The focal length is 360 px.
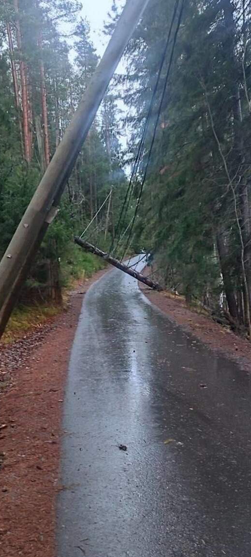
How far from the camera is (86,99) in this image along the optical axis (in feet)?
10.9

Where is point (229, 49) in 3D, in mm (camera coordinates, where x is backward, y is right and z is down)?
(-8892, 2505, -5520)

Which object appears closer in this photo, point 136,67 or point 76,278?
point 136,67

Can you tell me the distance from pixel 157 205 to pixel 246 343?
19.8 feet

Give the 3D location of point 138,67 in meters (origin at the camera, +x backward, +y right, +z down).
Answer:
(-12.61, 0.43, -7.22)

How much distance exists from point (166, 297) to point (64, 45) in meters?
14.5

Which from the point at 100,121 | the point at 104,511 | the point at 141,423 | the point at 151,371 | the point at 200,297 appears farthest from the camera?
the point at 100,121

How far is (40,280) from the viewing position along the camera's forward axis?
1355 centimetres

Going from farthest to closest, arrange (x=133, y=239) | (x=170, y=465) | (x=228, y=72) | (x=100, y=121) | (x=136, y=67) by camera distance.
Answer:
1. (x=100, y=121)
2. (x=133, y=239)
3. (x=136, y=67)
4. (x=228, y=72)
5. (x=170, y=465)

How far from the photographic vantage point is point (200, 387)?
622 cm

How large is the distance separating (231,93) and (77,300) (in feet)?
37.0

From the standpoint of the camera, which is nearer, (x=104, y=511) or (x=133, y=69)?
(x=104, y=511)

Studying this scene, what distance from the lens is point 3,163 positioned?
32.3ft

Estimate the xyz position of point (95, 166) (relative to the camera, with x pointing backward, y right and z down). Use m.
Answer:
(-39.76, -3.32, -12.13)

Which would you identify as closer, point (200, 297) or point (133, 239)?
point (200, 297)

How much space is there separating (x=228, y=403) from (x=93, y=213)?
3575 centimetres

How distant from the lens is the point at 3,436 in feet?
15.0

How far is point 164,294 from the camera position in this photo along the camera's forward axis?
21.1 meters

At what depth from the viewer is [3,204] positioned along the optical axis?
10.5 metres

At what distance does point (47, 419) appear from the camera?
199 inches

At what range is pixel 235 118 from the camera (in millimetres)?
9799

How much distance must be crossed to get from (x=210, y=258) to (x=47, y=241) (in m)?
5.58

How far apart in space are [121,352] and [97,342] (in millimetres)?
1125
